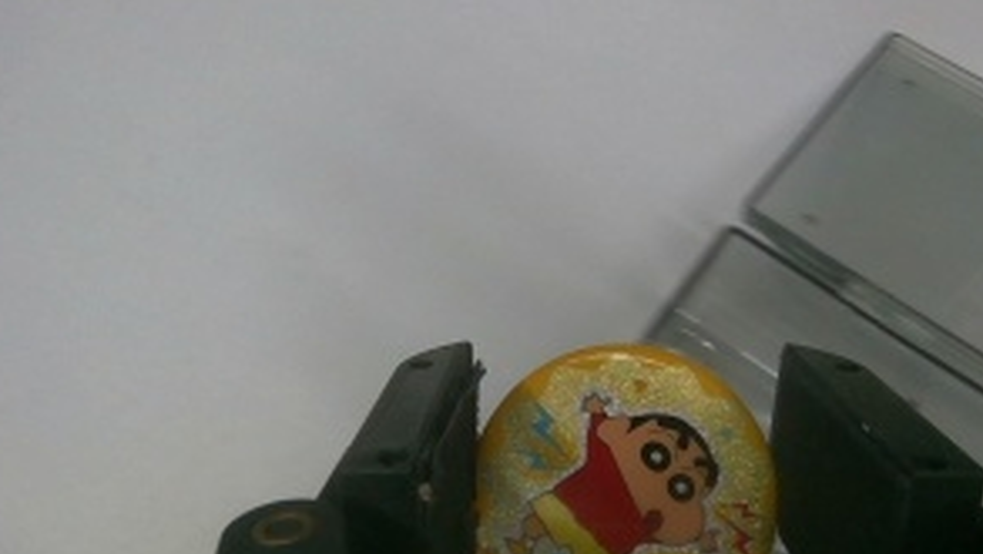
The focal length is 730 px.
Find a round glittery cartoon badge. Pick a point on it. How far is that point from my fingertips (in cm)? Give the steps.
Where the fingertips would meet: at (609, 421), depth ≈ 11.2 cm
Round glittery cartoon badge: at (625, 501), depth ≈ 8.5 cm
Ahead = object depth - fingertip depth = 8.5 - 11.2 = -2.7 cm
Right of the fingertips ≈ 0.0 cm
Down from the fingertips ≈ 0.7 cm
Straight-line distance = √(ahead² + right² + down²) = √((-2.7)² + 0.0² + 0.7²) = 2.8 cm
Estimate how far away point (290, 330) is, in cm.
21.0
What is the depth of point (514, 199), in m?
0.23
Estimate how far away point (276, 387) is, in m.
0.20
